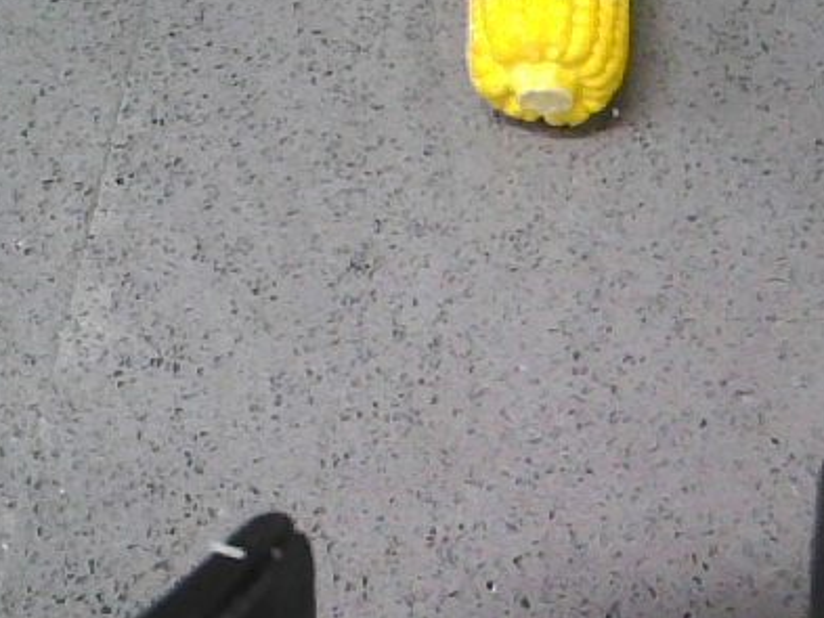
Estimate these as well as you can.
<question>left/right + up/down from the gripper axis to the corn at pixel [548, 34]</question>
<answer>left: 0.005 meters, then up: 0.037 meters</answer>
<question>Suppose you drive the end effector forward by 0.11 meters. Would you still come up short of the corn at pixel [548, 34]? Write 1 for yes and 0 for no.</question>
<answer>1</answer>
